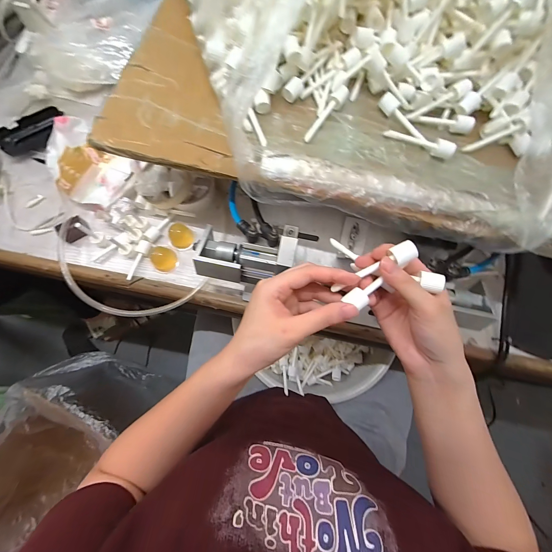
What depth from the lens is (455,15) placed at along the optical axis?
0.30 m

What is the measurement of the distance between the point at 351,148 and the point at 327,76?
0.10 m

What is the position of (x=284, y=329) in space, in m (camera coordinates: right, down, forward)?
(0.008, 0.045, 0.228)

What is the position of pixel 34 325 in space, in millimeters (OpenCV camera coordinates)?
(-979, 199, 1102)

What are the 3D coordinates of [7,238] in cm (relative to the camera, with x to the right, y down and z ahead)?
(-43.3, -6.1, 43.6)

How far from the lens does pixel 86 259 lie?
43.2 centimetres

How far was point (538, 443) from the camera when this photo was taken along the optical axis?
1109 millimetres

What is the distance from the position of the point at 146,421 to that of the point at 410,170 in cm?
40.9

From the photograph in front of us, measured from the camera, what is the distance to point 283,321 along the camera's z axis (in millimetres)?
230

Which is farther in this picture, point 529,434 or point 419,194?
point 529,434

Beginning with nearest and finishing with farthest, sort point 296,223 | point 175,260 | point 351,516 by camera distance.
point 351,516 → point 296,223 → point 175,260

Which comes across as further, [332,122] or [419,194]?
[332,122]

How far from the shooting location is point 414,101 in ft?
1.10

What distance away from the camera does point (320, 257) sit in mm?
398

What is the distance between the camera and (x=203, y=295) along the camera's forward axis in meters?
0.41

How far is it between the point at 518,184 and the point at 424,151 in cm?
10.6

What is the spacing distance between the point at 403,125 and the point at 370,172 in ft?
0.30

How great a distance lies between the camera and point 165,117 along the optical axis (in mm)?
328

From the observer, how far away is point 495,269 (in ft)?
1.46

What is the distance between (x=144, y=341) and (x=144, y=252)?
794 millimetres

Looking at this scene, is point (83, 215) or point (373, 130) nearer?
point (373, 130)

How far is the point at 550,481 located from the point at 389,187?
156.4 cm

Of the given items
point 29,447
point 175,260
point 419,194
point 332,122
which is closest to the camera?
point 419,194
